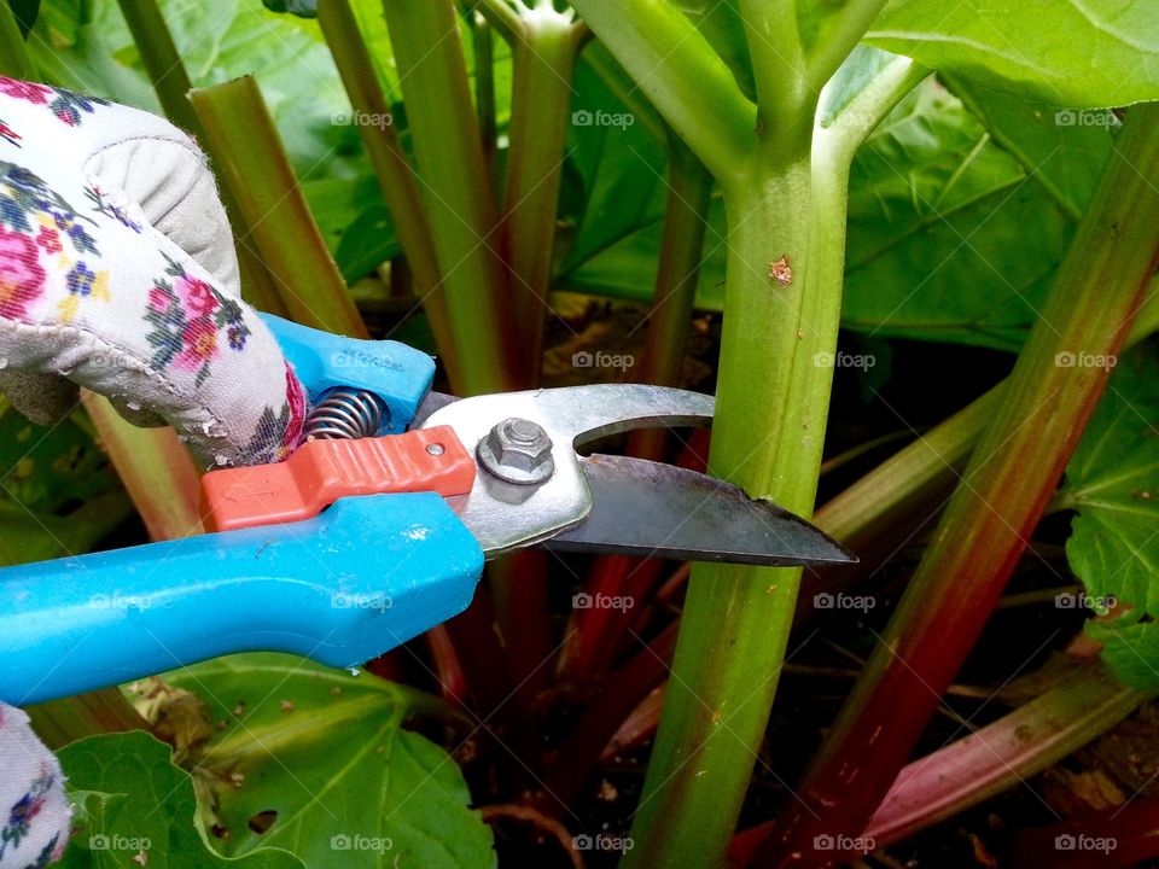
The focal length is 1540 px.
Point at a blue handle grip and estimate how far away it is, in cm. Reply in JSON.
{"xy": [357, 368], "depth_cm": 30.2}
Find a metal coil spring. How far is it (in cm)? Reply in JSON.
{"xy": [344, 416], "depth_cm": 29.5}
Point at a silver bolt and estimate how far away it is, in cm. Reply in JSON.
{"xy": [518, 452], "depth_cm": 28.8}
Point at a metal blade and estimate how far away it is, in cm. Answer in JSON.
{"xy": [688, 518], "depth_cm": 29.7}
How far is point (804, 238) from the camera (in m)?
0.296
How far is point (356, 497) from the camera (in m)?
0.267
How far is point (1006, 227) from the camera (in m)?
0.448
